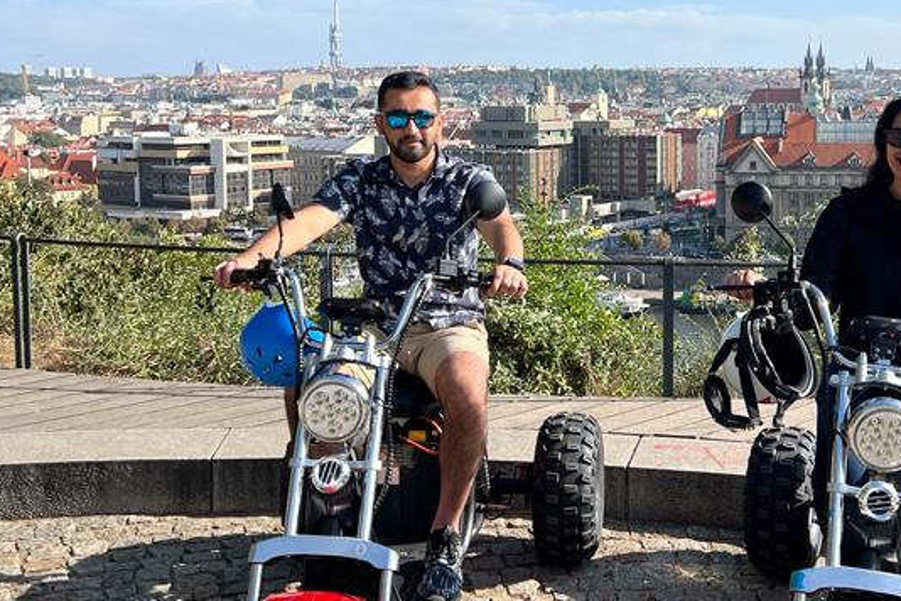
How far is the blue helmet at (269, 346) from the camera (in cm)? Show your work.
Edge pixels: (269, 304), (269, 387)
True span ≈ 24.1 cm
Span in pixels = 387 − 304 = 83 px
Focal length ≈ 1170 px
Depth = focal length × true span ÷ span in pixels = 1170 × 24.1 ÷ 83 = 339.7 cm
